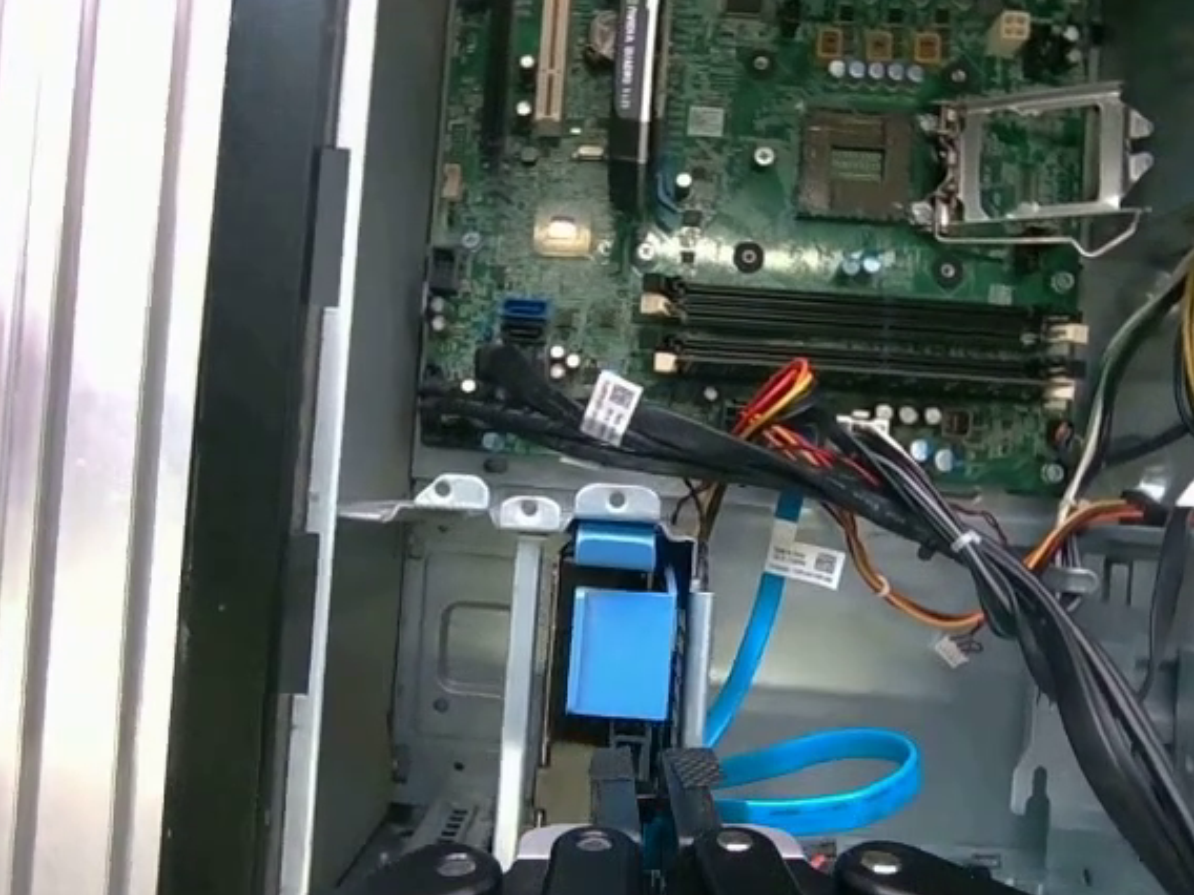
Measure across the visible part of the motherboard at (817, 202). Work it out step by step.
Actual size ≈ 23.5 cm
Endpoints: (441, 169), (1073, 226)
Size in pixels = sqrt((1073 - 441)^2 + (226 - 169)^2) = 635 px
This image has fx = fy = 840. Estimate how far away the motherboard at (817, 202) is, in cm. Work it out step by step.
Distance from the camera = focal length * actual size / size in pixels = 840 * 23.5 / 635 = 31.1 cm
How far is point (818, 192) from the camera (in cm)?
31.5
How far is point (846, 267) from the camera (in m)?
0.31
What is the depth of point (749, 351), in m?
0.31
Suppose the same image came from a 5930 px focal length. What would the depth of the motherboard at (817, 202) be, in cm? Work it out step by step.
Distance from the camera = focal length * actual size / size in pixels = 5930 * 23.5 / 635 = 219.5 cm
